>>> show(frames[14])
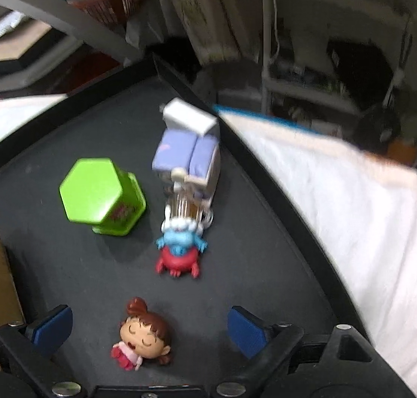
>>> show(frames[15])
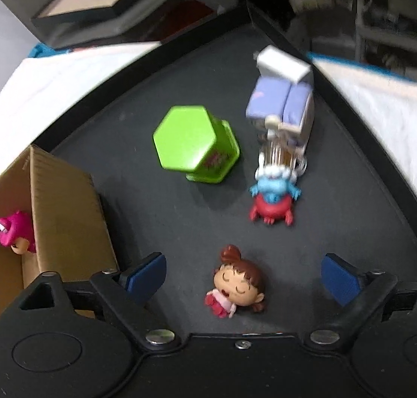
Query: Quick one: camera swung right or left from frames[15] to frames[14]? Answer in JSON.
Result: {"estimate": "right"}
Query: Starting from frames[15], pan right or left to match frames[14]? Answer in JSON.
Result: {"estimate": "right"}
